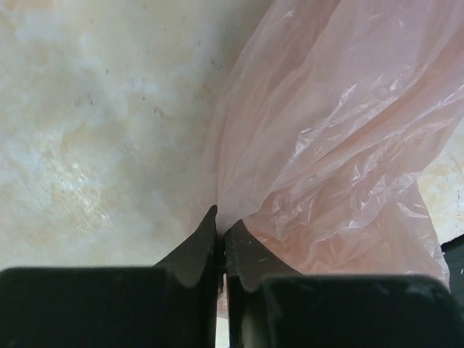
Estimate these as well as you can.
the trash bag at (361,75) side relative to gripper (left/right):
Right.
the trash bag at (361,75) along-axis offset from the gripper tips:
62 millimetres.
